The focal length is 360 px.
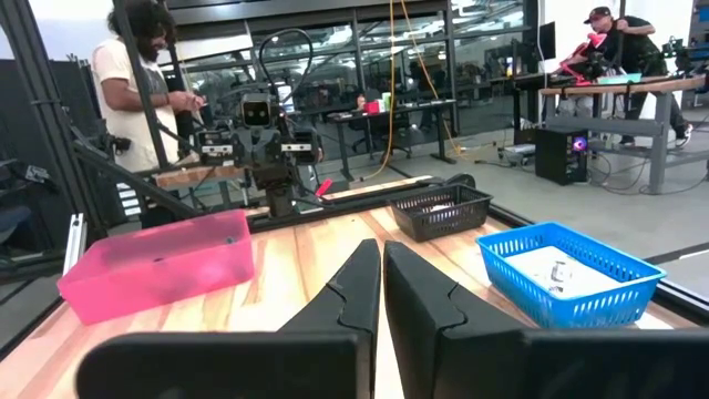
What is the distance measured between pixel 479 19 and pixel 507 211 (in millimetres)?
4547

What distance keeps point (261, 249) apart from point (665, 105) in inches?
128.26

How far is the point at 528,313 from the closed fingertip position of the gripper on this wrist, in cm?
33.4

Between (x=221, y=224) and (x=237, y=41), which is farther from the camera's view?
(x=237, y=41)

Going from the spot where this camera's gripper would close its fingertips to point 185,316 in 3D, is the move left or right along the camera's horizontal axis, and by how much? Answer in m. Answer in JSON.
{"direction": "left", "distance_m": 0.232}

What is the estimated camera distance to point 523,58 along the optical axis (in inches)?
161.83

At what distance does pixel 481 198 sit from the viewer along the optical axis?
0.598 metres

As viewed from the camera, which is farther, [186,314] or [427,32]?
[427,32]

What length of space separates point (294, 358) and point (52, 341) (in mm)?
596

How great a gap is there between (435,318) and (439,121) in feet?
15.248

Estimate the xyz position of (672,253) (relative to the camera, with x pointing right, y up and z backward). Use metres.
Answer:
(1.730, -0.301, -1.925)

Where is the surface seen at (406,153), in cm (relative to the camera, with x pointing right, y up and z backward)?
(71.0, 57.8, -476.0)

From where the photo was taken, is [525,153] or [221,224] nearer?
[221,224]

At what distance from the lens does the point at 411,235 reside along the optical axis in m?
0.608

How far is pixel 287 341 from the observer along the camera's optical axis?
3.4 centimetres

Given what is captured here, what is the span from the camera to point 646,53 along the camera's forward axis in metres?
2.999

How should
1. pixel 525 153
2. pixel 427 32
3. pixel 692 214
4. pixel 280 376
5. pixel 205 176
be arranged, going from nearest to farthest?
pixel 280 376 → pixel 205 176 → pixel 692 214 → pixel 525 153 → pixel 427 32

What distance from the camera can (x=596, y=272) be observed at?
1.264 ft

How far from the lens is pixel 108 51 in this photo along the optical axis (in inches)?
63.83

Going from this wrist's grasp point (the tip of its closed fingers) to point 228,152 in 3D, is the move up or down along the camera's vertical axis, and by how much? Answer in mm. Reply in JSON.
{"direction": "up", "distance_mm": 91}

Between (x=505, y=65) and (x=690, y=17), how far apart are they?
177.5 cm

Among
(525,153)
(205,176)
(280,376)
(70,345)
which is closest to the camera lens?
(280,376)

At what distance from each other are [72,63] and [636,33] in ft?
16.388

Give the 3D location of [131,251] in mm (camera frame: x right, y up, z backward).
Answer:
(-395, -96, -642)

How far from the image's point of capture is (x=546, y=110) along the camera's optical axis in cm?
358.5

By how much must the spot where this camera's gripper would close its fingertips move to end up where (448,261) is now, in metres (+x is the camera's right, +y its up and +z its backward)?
(0.128, -0.073, -0.411)

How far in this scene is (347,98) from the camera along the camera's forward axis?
172.41 inches
